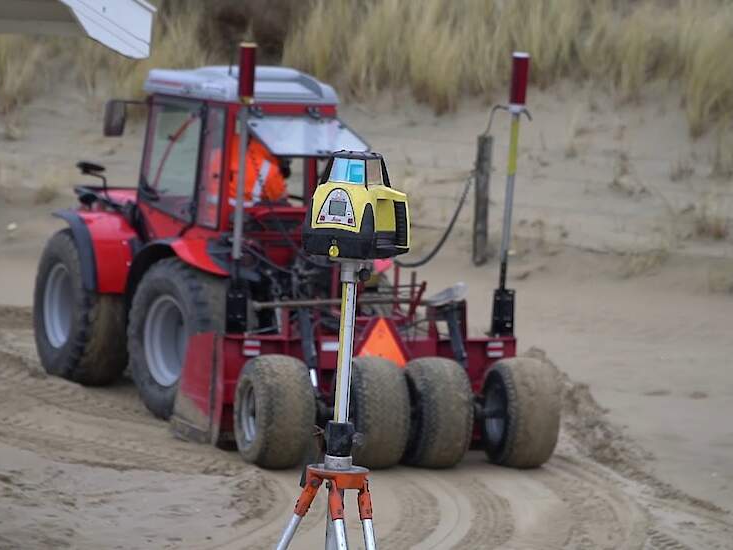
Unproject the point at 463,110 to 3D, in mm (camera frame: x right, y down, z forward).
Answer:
(1112, -1886, 36725)

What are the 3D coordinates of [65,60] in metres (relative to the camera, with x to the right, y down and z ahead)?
(-3.83, -2.73, 40.79)

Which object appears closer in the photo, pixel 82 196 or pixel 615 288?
pixel 82 196

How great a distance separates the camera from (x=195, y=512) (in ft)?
51.2

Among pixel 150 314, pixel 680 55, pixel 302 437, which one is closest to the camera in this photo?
pixel 302 437

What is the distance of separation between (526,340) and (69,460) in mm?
9358

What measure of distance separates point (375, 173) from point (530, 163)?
23377 mm

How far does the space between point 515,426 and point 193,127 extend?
367 cm

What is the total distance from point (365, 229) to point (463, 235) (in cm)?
2155

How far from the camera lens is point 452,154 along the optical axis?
115ft

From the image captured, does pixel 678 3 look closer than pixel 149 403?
No

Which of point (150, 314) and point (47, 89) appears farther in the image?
point (47, 89)

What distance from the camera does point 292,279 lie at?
19357 mm

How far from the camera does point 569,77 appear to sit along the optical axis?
36.4 meters

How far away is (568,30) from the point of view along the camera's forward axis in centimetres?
3661

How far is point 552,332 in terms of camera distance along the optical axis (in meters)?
27.0

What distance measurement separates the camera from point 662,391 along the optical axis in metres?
23.2

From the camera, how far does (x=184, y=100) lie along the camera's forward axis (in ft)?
67.7

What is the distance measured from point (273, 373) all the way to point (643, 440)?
3.89 m

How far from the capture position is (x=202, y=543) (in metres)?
14.7

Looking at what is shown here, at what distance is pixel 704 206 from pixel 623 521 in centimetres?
1497

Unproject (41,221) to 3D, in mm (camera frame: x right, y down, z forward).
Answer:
(-3465, -570, 34139)

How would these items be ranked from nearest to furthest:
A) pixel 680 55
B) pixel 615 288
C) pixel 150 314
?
pixel 150 314
pixel 615 288
pixel 680 55
